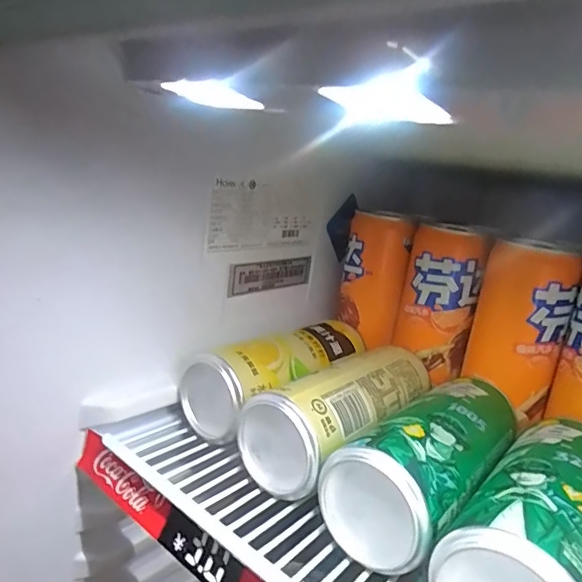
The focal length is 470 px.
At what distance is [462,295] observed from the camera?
1.099 ft

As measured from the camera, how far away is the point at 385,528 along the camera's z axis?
8.12 inches

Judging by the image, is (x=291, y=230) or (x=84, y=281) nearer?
(x=84, y=281)

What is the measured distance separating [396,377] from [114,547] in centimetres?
21.0

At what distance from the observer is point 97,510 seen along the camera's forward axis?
0.287 m

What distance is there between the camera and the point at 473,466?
0.238m

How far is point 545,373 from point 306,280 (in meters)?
0.195

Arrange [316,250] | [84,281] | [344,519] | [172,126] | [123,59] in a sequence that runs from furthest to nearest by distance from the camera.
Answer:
[316,250] → [84,281] → [344,519] → [172,126] → [123,59]

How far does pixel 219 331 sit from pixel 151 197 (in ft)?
0.401

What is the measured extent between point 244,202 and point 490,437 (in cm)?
21.4

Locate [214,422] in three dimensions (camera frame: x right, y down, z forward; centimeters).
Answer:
(-4.6, 7.8, 28.2)

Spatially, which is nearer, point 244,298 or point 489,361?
point 489,361

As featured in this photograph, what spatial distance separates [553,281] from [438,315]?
8.0 centimetres

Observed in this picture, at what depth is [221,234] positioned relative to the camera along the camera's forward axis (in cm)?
32.0

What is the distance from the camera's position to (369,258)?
37.4cm

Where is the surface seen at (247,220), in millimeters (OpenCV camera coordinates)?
(-31, -51, 337)

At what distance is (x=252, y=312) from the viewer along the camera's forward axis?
361 millimetres

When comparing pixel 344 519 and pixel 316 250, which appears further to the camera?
pixel 316 250

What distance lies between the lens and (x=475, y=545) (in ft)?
0.557

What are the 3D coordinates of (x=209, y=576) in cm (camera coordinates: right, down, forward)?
(-3.6, 12.5, 20.7)

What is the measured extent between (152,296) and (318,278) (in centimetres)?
15.3

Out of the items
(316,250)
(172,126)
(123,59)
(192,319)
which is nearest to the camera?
(123,59)

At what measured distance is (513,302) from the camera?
0.302 meters
